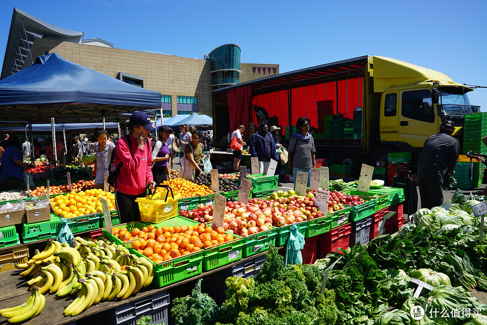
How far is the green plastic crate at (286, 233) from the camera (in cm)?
342.8
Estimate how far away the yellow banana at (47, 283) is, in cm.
249.8
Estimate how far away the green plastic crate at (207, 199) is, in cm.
506.2
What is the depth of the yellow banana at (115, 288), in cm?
234.6
